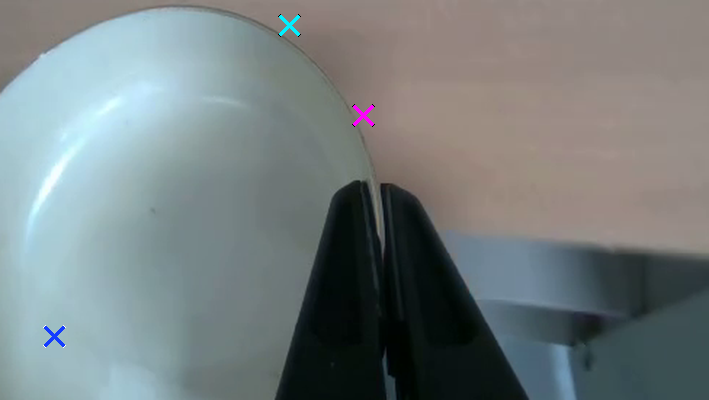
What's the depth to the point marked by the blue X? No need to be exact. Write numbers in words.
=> one hundred ninety-eight millimetres
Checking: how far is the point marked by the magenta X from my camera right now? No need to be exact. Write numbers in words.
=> two hundred ninety millimetres
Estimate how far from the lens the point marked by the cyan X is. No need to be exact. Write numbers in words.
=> three hundred seventeen millimetres
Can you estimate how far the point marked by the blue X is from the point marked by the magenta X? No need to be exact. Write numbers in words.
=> one hundred ninety-seven millimetres
